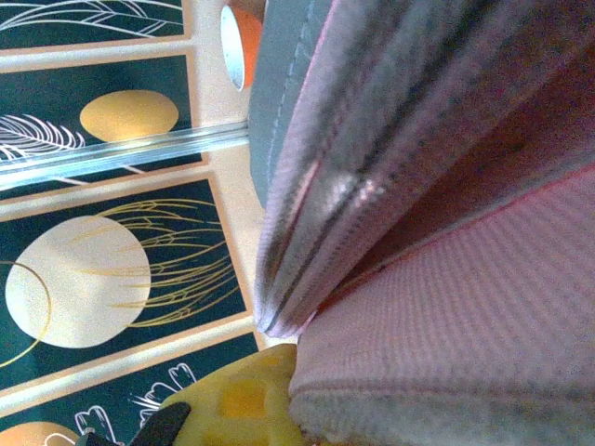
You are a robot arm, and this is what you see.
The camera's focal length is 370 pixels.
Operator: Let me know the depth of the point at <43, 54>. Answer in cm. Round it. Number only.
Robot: 53
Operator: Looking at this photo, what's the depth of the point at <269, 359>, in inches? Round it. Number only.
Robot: 3
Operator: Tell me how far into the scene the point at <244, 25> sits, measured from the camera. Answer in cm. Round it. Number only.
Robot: 50
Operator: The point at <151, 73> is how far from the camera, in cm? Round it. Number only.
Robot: 63
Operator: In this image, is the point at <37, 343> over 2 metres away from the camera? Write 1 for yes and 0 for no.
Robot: 0
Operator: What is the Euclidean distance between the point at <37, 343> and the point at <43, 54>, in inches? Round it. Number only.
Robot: 19
